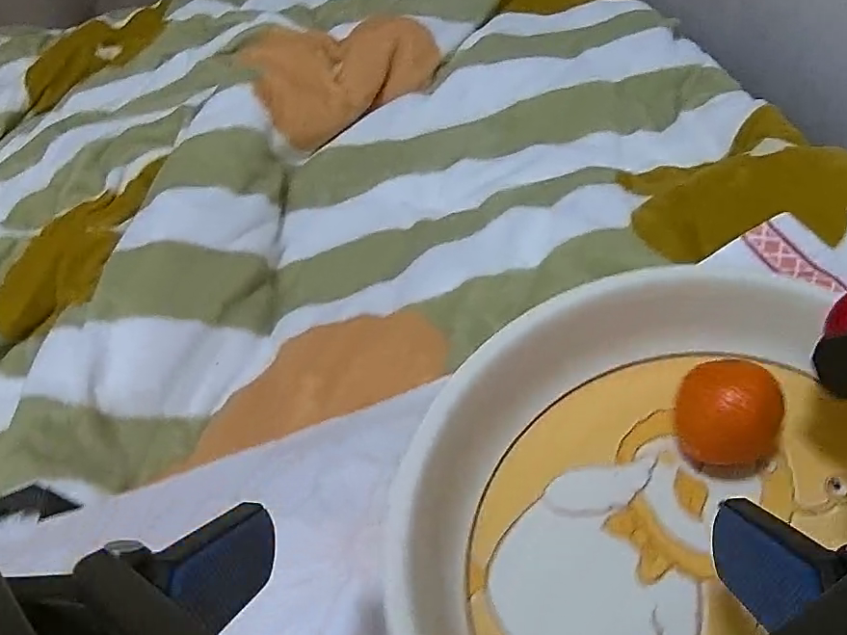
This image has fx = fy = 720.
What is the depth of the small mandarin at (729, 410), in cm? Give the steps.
Actual size ~ 3.4 cm
Edge pixels: (729, 358), (729, 465)
Size in pixels = 465 - 358 = 107 px
Depth = focal length * actual size / size in pixels = 720 * 3.4 / 107 = 22.9 cm
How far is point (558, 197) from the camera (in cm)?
54.5
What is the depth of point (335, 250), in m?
0.59
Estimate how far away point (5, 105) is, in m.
0.75
